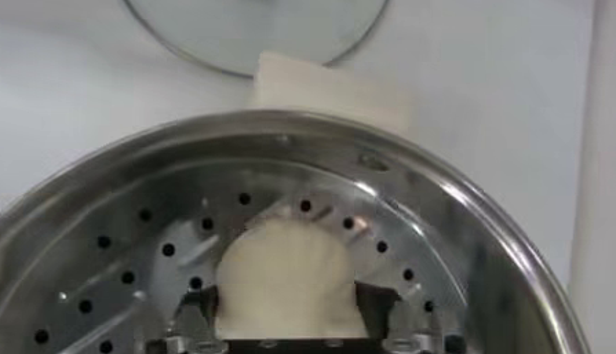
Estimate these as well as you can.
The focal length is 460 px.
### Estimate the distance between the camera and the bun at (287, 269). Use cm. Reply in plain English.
The photo places the bun at (287, 269) at a depth of 23.4 cm.

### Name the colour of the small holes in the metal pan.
Black

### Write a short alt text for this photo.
A gripper with a pale, rounded item between its fingers over a perforated metal steamer.

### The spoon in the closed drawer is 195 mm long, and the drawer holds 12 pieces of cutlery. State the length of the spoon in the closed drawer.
195 mm

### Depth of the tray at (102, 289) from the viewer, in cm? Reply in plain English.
The tray at (102, 289) lies at roughly 23.3 cm from the camera.

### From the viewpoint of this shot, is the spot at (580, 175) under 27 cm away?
no

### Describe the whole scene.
A gripper is over a round, shiny metal steamer with a perforated base, with a pale, rounded, bun-like item between its dark fingers. Behind the steamer are a pale, blocky object and part of a round glass lid. Everything sits on a white surface.

